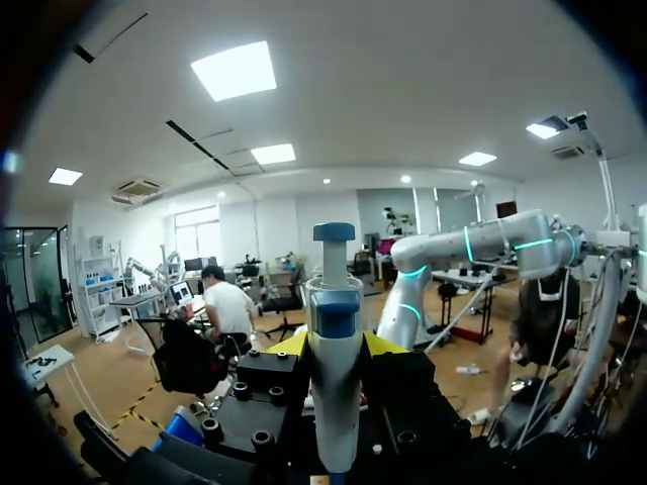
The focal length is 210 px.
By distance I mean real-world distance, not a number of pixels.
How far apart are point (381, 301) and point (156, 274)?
378.6 cm

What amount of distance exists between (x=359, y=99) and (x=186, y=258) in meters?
5.753

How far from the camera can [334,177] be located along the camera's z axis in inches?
163.96

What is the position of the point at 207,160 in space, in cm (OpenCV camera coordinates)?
(-185.0, -136.8, 255.0)

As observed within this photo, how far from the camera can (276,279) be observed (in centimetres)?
390.3

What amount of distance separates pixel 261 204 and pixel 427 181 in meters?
4.157

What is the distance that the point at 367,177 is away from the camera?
4.314 m

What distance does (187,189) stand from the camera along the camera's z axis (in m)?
3.392

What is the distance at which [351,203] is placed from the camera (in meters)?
5.244

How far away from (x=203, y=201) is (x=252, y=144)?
272.5 cm

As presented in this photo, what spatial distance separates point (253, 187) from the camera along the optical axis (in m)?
4.098

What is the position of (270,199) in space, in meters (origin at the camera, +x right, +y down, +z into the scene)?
(-1.553, -1.317, 5.020)

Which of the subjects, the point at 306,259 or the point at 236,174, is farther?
the point at 306,259

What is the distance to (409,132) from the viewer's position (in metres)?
2.495

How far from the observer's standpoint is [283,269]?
13.792 feet

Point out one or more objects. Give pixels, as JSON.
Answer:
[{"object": "pipette", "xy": [334, 333]}]

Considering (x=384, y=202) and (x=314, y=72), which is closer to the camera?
(x=314, y=72)

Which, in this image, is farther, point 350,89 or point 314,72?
point 350,89
